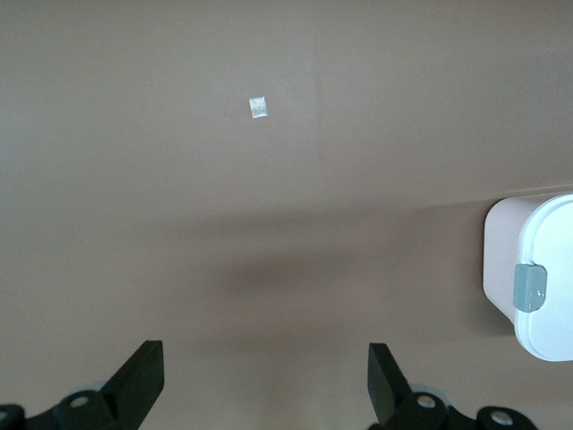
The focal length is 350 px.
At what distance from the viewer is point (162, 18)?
20.51 inches

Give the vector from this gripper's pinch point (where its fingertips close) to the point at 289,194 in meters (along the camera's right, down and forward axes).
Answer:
(0.011, -0.102, 0.410)

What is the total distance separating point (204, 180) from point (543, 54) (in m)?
0.562

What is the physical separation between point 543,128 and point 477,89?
0.418 ft

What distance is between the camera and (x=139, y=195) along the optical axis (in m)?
0.573

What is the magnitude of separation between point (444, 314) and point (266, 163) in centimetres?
41.4

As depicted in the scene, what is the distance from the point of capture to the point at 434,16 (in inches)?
20.43

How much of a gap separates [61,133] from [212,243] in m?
0.297

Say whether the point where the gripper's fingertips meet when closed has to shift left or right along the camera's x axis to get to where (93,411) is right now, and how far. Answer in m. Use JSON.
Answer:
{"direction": "left", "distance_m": 0.047}

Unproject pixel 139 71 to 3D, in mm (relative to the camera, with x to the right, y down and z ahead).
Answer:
(-233, -229, 534)

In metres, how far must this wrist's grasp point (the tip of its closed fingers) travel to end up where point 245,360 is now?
0.519

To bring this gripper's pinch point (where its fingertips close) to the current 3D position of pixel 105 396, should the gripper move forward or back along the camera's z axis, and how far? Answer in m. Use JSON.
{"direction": "back", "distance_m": 0.053}

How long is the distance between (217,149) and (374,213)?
0.919ft

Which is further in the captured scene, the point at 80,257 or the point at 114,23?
the point at 80,257

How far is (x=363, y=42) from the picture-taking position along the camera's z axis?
1.728ft

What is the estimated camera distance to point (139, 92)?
0.540 metres

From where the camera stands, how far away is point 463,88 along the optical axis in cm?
53.9

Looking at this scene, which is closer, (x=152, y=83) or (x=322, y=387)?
(x=152, y=83)

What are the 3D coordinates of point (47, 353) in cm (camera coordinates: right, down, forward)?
(-44.6, 24.8, 63.3)

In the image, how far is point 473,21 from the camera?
520 mm

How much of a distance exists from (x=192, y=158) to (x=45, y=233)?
287 mm

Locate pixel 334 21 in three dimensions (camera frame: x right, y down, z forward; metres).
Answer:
(0.068, -0.298, 0.521)

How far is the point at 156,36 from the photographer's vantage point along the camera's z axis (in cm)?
52.4

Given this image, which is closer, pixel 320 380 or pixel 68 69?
pixel 68 69

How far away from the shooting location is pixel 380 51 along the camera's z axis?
529mm
